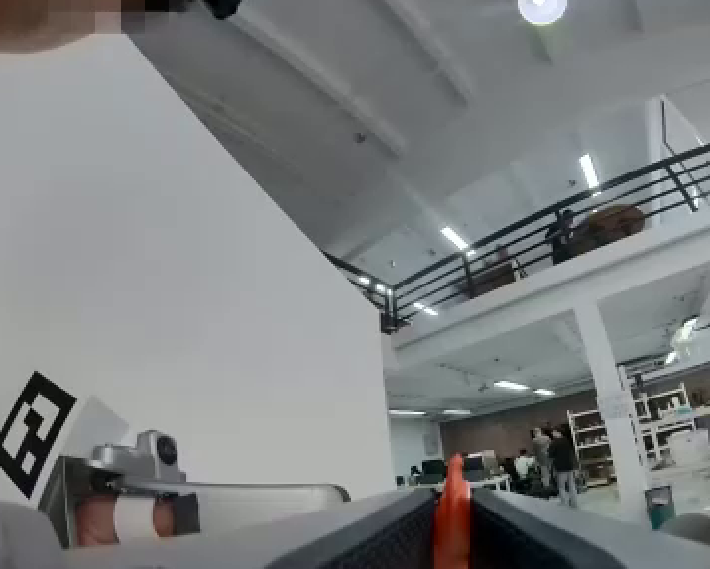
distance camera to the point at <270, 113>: 4.52 meters
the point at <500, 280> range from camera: 3.35 meters
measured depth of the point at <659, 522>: 0.91 meters
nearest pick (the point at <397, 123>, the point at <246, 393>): the point at <246, 393>
